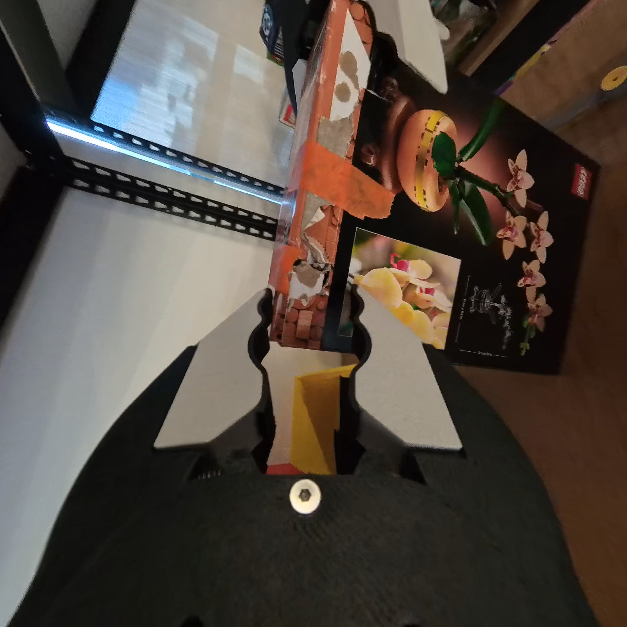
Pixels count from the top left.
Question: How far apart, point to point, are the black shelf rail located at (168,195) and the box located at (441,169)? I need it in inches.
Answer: 20.0

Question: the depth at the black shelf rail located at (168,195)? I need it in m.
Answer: 0.503

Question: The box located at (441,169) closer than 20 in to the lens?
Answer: Yes.

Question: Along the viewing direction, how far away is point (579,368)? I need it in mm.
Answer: 227

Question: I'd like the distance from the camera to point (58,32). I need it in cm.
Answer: 45.7

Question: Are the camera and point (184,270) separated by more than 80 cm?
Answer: No.

